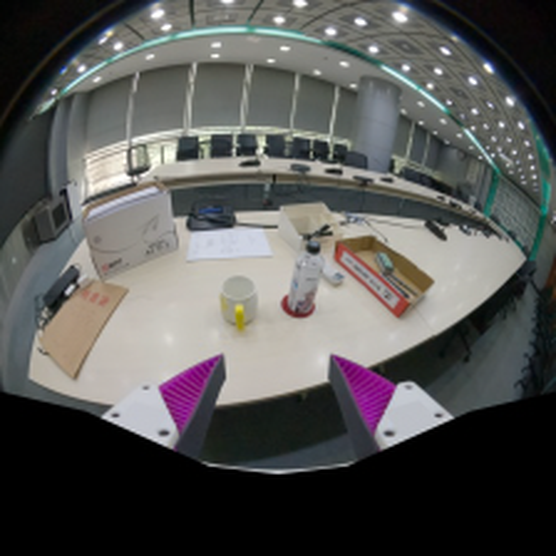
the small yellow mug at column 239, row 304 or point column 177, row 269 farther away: point column 177, row 269
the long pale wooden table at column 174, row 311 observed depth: 50.9 cm
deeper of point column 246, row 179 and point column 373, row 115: point column 373, row 115
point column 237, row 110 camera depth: 393.2 cm
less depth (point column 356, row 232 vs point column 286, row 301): point column 286, row 301
